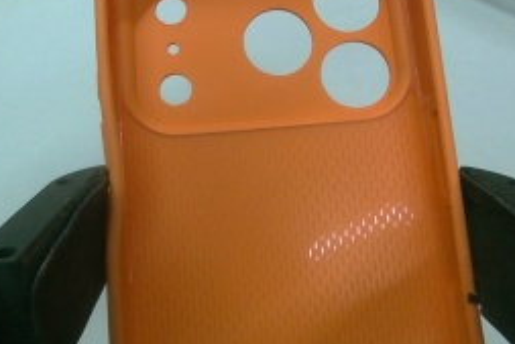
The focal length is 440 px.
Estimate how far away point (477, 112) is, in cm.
23.2
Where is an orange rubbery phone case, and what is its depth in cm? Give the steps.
Position in the image: (290, 269)
Edges: (111, 174), (454, 159)
Size in the image = √((454 - 111)² + (174 - 159)²) = 343 px
Real size ≈ 6.6 cm
Depth = focal length × real size / size in the image = 440 × 6.6 / 343 = 8.5 cm
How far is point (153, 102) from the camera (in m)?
0.09
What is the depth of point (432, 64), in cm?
8.6
